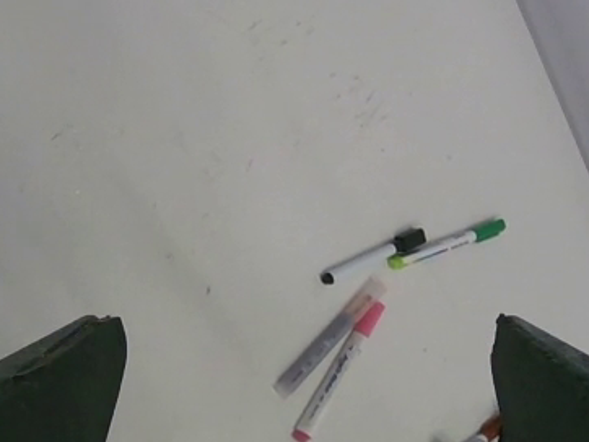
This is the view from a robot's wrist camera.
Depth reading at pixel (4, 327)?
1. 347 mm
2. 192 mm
1
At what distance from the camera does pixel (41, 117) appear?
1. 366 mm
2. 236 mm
1
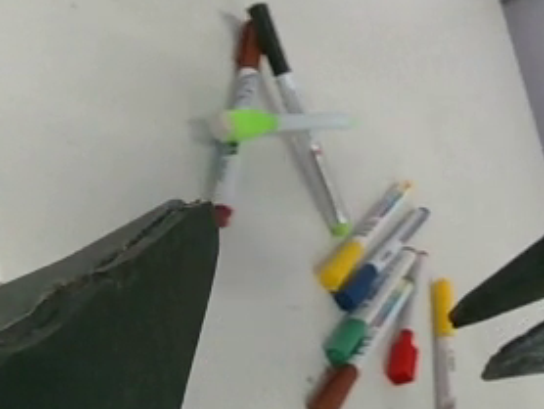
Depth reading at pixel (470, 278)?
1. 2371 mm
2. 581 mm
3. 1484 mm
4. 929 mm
2
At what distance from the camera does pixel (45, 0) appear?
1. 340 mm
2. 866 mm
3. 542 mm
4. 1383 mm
1
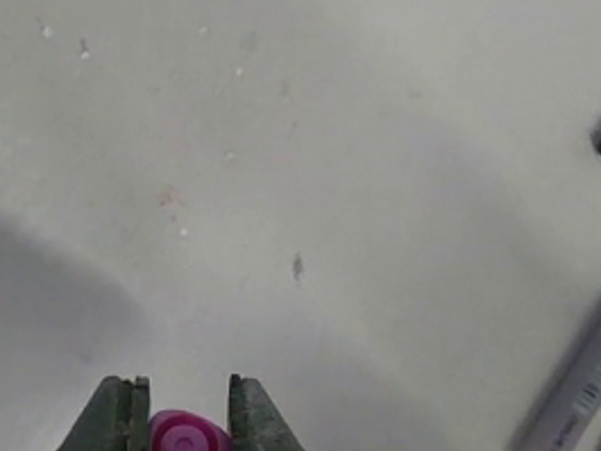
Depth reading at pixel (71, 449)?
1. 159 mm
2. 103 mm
2
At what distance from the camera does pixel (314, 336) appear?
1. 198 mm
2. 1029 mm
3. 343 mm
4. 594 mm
1
